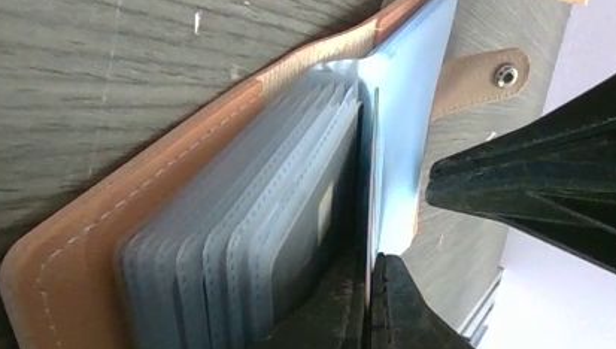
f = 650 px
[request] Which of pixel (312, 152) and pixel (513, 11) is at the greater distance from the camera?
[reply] That would be pixel (513, 11).
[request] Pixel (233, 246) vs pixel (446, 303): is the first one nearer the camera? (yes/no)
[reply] yes
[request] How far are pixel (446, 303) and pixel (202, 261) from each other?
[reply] Around 34.7 cm, point to point.
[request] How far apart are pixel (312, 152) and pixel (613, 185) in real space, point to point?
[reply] About 9.8 cm apart.
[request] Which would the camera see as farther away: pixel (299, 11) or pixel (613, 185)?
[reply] Pixel (613, 185) is more distant.
